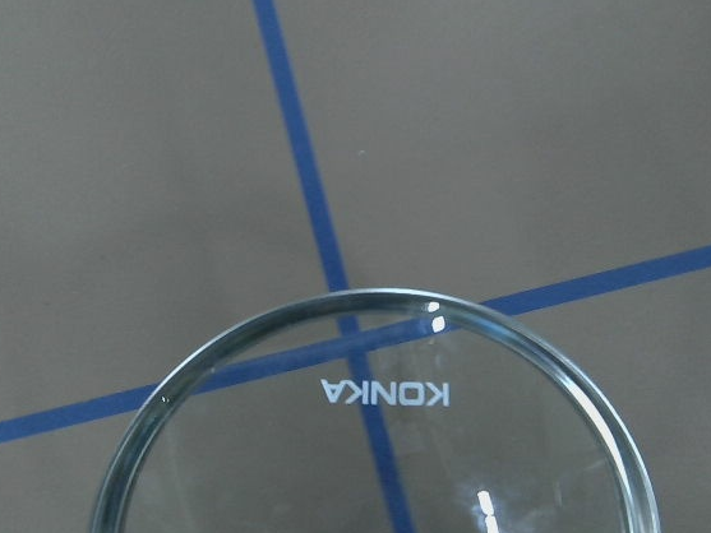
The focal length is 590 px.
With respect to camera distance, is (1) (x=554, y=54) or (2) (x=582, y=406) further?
(1) (x=554, y=54)

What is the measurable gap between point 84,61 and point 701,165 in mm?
311

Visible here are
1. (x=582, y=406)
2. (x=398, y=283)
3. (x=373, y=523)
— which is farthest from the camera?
(x=398, y=283)

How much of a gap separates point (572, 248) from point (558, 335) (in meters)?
0.044

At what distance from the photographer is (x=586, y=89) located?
0.295 metres

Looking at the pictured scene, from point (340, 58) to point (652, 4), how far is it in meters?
0.157

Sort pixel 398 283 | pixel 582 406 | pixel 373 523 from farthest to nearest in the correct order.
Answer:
pixel 398 283
pixel 373 523
pixel 582 406

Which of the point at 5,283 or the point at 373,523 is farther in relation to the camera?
the point at 5,283

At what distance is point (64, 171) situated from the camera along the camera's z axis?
296 millimetres

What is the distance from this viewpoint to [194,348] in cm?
29.1

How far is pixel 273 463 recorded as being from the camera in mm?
267

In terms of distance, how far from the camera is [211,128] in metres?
0.295

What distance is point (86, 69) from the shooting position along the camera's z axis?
11.71 inches

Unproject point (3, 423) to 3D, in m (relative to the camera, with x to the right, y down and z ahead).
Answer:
(-0.175, 0.078, 0.291)

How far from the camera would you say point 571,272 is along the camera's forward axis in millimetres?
291

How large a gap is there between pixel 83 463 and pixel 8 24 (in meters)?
0.225

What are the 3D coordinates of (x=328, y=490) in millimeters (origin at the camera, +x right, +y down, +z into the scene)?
(-12, 102, 269)

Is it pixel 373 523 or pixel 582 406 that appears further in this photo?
pixel 373 523

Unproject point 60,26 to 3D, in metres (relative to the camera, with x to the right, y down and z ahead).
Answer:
(-0.149, -0.122, 0.299)

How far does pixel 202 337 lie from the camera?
29.1 cm

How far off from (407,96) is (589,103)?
0.293 ft

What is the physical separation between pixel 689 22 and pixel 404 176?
16.1 centimetres

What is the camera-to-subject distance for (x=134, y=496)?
22.7 cm
